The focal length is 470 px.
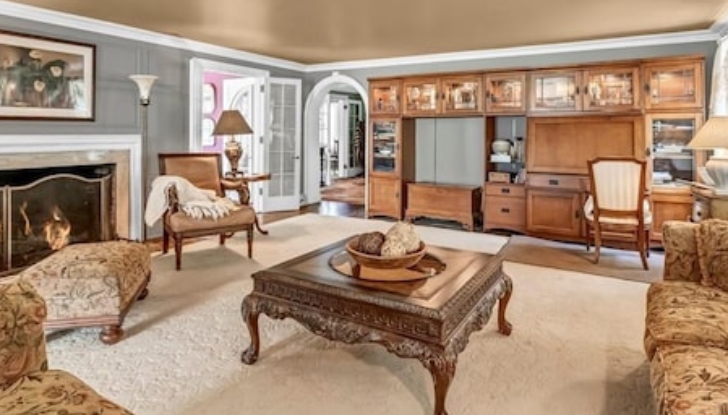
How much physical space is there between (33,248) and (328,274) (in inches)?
134

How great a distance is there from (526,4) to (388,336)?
129 inches

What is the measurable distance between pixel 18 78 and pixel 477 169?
5272 millimetres

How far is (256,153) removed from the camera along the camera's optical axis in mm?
7037

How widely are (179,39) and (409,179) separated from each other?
3484 millimetres

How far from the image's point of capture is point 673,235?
2.36 meters

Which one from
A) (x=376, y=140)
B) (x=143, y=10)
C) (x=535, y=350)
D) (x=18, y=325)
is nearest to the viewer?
(x=18, y=325)

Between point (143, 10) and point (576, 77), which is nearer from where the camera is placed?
point (143, 10)

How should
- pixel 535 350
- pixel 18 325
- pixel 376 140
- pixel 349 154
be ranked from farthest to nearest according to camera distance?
pixel 349 154 > pixel 376 140 > pixel 535 350 > pixel 18 325

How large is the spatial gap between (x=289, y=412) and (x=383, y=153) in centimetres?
492

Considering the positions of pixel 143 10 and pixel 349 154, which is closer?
pixel 143 10

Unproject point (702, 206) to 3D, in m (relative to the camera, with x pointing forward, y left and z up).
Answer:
(3.52, -2.51, 0.01)

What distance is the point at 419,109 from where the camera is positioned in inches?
246

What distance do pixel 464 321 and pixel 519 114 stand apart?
412cm

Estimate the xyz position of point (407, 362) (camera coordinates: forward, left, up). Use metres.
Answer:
(2.47, -0.22, -0.80)

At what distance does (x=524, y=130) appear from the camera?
597cm

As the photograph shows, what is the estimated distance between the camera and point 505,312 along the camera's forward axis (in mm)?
2919

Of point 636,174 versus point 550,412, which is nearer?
point 550,412

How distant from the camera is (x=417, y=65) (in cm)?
662

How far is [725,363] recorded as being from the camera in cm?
151

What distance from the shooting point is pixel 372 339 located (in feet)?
6.66

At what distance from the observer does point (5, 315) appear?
144 cm

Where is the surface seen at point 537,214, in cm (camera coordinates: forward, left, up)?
(547, -201, -7)
